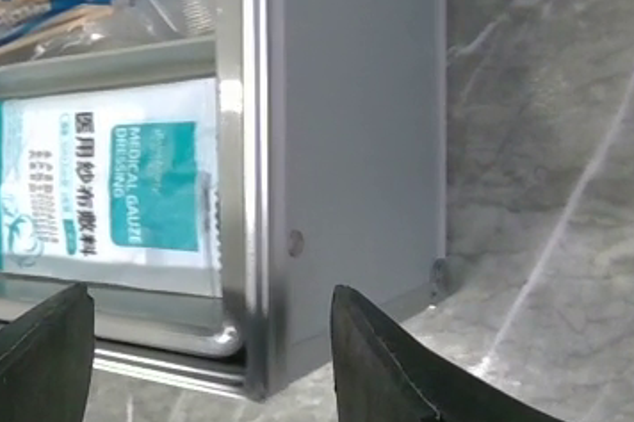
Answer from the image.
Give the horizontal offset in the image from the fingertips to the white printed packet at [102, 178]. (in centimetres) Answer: left by 3.5 cm
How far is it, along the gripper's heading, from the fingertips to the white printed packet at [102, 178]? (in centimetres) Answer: 6.2 cm
